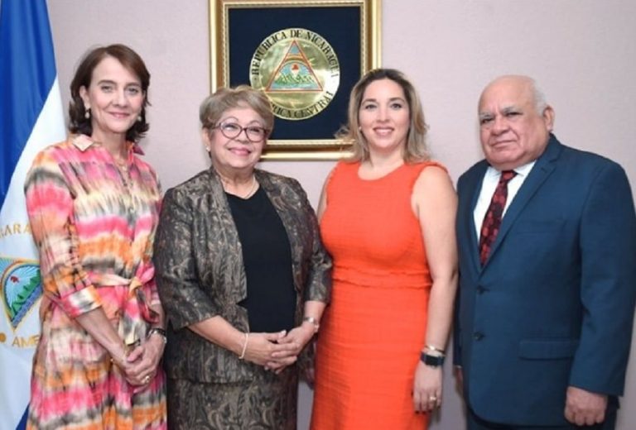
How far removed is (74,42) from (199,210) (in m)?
1.24

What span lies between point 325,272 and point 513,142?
75cm

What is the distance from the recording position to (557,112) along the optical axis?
2701 millimetres

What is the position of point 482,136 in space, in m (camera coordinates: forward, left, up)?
(2.04, -0.52, 0.25)

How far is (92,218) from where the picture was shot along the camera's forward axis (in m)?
1.91

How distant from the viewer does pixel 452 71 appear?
8.86 ft

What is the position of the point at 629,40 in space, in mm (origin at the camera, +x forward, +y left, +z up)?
(2660, -1299, 726)

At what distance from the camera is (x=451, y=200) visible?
7.06 feet

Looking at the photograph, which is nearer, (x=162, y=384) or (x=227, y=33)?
(x=162, y=384)

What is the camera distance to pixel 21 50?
2.38 meters

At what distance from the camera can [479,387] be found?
194cm

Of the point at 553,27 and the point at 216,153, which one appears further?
the point at 553,27

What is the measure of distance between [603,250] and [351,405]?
935mm

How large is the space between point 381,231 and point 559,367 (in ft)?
2.23

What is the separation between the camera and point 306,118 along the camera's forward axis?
2.75 meters

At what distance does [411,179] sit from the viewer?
215 cm

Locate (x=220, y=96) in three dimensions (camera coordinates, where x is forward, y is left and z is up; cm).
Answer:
(210, 32, 39)

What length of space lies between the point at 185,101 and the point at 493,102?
1.37 m

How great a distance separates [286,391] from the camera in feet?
6.91

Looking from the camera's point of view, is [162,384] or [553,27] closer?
[162,384]

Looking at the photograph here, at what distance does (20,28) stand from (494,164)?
1.79 metres
